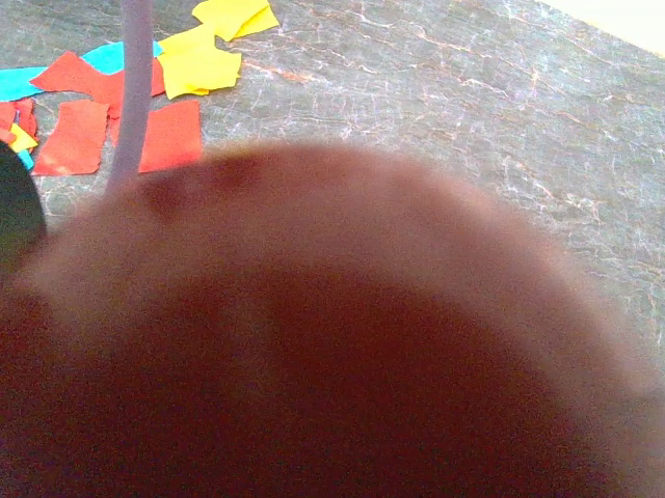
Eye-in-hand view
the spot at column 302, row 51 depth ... 35.6 cm
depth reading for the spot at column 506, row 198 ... 30.7 cm
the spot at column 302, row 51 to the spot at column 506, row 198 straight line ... 21.4 cm
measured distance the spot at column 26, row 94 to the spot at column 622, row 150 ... 48.0 cm
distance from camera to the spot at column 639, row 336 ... 26.7 cm
